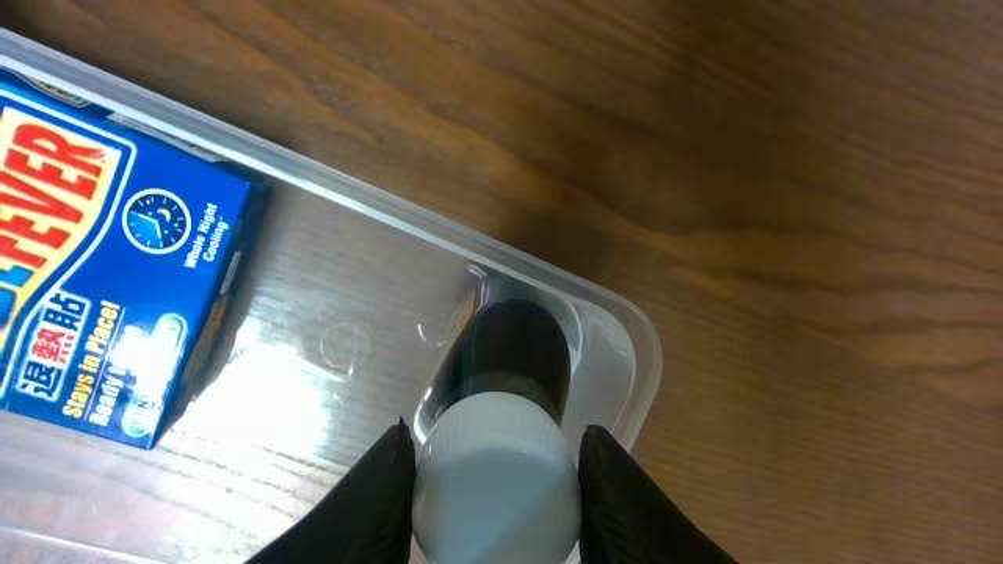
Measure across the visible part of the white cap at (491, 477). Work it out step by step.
Actual size ≈ 2.6 cm
Edges: (417, 477), (575, 477)
Size in the image = 575 - 417 = 158 px
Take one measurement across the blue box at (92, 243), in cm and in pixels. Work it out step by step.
Actual size ≈ 10.3 cm
Edges: (28, 414), (137, 124)
Size in the image = √((137 - 28)² + (414 - 124)²) = 310 px
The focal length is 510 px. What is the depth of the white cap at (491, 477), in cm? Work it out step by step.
Distance from the camera = focal length · actual size / size in the image = 510 · 2.6 / 158 = 8.4 cm
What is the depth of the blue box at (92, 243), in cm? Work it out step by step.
Distance from the camera = focal length · actual size / size in the image = 510 · 10.3 / 310 = 16.9 cm
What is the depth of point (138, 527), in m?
0.212
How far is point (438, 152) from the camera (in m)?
0.205
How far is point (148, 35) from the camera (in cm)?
18.1
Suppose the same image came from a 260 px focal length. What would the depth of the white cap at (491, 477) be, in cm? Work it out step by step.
Distance from the camera = focal length · actual size / size in the image = 260 · 2.6 / 158 = 4.3 cm
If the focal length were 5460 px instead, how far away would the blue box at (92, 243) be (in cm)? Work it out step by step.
Distance from the camera = focal length · actual size / size in the image = 5460 · 10.3 / 310 = 181.4 cm
